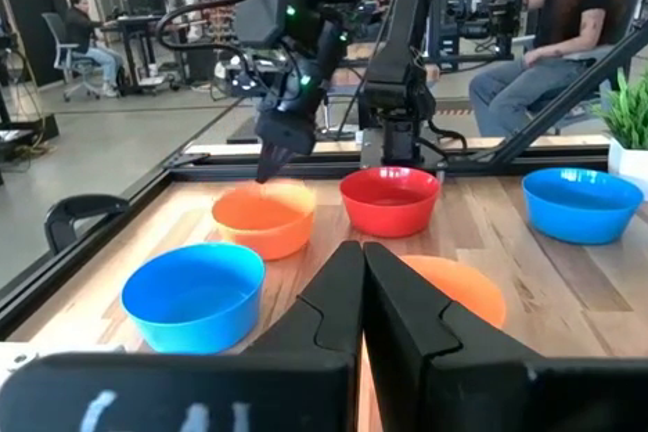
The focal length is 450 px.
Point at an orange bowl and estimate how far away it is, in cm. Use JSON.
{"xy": [467, 287], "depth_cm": 36.2}
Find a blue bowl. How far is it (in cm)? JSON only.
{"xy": [190, 295], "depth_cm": 42.7}
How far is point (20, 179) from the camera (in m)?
3.253
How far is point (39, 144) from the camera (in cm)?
377.0
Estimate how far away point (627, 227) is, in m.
0.508
